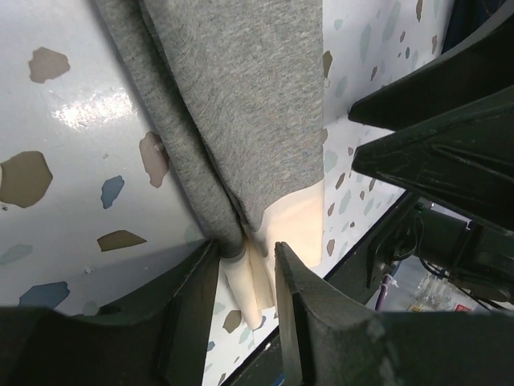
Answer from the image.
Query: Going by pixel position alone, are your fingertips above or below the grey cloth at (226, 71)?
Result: Below.
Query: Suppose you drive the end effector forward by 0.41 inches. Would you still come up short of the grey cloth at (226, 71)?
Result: Yes.
